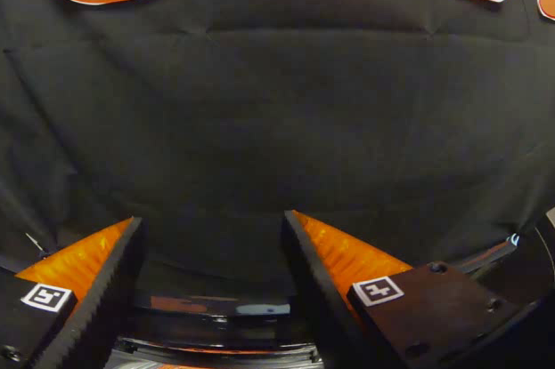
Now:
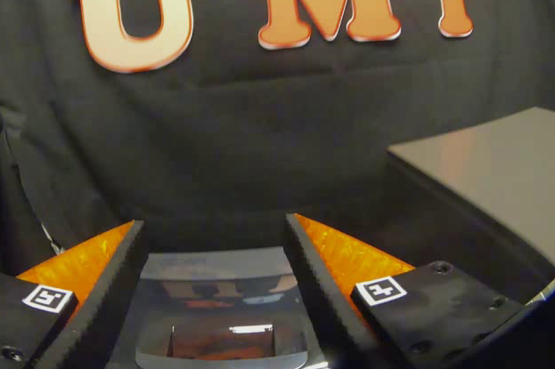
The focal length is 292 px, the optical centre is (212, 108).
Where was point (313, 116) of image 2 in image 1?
[382, 95]
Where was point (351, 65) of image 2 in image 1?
[444, 27]
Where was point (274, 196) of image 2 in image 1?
[303, 199]
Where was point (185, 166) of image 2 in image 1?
[182, 150]
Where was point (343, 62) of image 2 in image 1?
[436, 21]
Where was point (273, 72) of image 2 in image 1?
[331, 20]
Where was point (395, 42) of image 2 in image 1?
[499, 7]
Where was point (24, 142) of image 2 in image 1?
out of view
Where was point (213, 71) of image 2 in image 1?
[234, 7]
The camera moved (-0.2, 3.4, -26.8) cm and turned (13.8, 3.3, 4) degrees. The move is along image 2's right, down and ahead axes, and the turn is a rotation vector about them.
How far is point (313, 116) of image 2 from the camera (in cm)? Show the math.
Match in image 1: (382, 95)
Lens distortion: too large to triangulate
Depth by eye ≈ 67.7 cm
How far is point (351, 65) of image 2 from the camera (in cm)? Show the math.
Match in image 1: (444, 27)
Lens distortion: too large to triangulate
Depth by eye ≈ 64.8 cm
